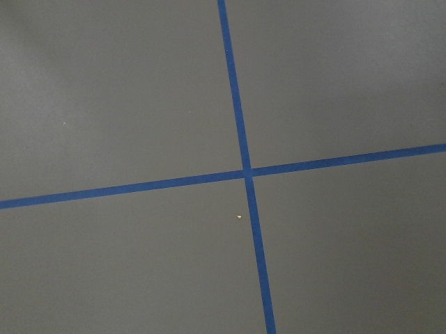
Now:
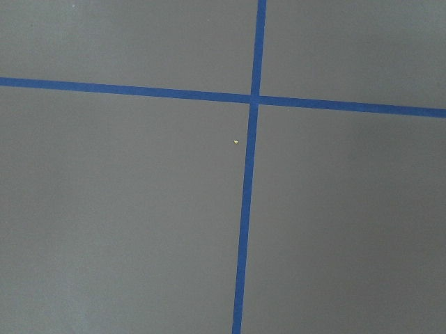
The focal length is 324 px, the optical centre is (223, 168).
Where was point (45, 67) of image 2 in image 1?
[44, 183]
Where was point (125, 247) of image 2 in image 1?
out of view
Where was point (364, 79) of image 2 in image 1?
[344, 134]
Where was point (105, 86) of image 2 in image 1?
[104, 189]
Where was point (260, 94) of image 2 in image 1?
[252, 167]
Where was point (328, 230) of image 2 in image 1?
[351, 287]
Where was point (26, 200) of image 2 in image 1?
[38, 321]
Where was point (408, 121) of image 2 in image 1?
[394, 164]
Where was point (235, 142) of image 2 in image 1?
[239, 217]
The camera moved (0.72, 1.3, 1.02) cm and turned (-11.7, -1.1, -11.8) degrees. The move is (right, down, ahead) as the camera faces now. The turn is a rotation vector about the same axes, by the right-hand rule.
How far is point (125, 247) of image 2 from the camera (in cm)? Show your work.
In image 1: out of view, so can't triangulate
Depth ≈ 37.3 cm
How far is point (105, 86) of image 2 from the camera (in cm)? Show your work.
In image 1: (104, 189)
Lens distortion: small
Without the rotation = (104, 189) rotated by (11.7, 1.1, 11.8) degrees = (114, 99)
Parallax in y = 99 - 86 = 13 px
Pixels from centre = 99 - 168 = -69 px
Depth = (focal length * move down - pixels from centre * move ahead) / parallax = (324 * 1.3 - (-69) * 1.02) / 13 = (421.2 - (-70.38)) / 13 = 491.58 / 13 = 37.8 cm
